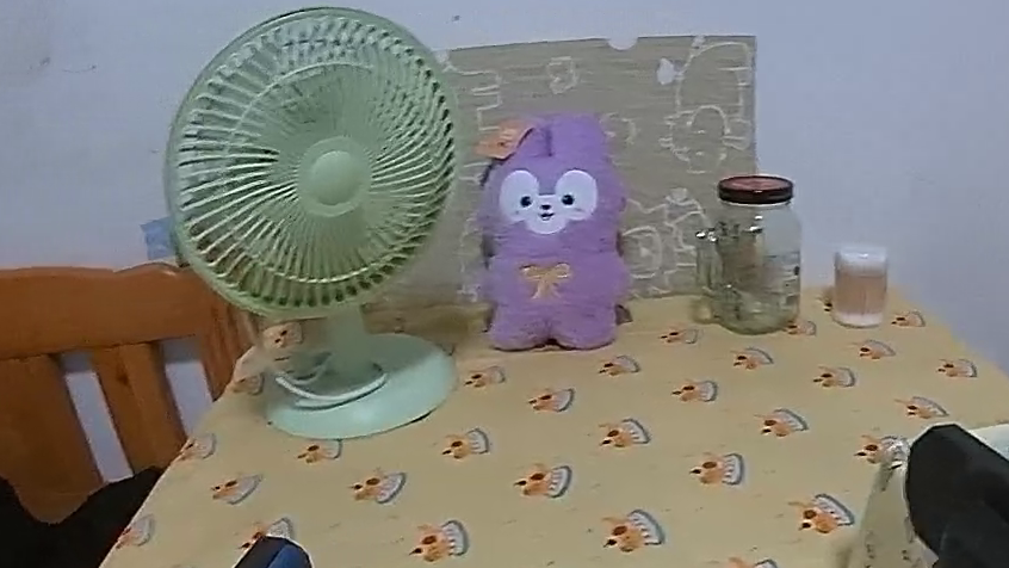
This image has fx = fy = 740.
### If the arm on the image's right takes whichever of the two is further right, which does it take, the green desk fan or the purple plush rabbit?
The purple plush rabbit.

### An arrow drawn on the photo from the purple plush rabbit to the green desk fan points which way horizontally, right or left?
Left.

### Suppose a laser rangefinder on the camera measures both. Which reflection returns sooner, the green desk fan or the purple plush rabbit?
The green desk fan.

